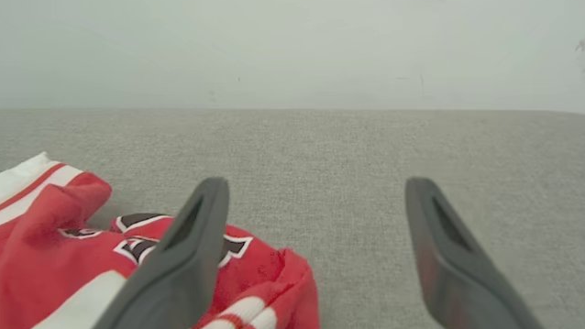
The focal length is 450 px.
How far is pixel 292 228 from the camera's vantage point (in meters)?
0.26

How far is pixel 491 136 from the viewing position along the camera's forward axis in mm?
362

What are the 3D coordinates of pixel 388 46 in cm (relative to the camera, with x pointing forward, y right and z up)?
(54.2, 11.7, 14.6)

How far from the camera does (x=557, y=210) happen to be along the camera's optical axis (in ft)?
0.90

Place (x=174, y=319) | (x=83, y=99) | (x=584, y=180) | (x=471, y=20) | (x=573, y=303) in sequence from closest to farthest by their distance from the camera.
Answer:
(x=174, y=319) → (x=573, y=303) → (x=584, y=180) → (x=471, y=20) → (x=83, y=99)

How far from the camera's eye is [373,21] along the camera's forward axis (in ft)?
1.73

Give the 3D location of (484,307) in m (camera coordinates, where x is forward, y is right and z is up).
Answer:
(0.071, 0.031, -0.023)

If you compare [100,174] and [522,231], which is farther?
[100,174]

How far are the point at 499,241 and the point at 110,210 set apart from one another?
0.23 metres

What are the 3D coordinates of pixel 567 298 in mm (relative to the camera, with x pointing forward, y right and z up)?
(218, 139, -68)

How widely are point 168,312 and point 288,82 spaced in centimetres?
51.6

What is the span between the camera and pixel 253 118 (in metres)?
0.41

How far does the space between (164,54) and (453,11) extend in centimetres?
35.6

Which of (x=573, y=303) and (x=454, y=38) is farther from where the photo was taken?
(x=454, y=38)

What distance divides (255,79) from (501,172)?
35.2 cm

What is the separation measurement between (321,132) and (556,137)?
196 millimetres

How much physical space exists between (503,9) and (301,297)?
1.541 feet

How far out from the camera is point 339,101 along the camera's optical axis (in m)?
0.58

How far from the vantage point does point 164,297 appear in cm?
7.9

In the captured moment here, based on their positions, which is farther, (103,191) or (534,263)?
(103,191)

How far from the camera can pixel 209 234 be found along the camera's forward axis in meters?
0.09

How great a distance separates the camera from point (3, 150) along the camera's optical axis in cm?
35.7

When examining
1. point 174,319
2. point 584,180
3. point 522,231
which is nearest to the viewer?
point 174,319
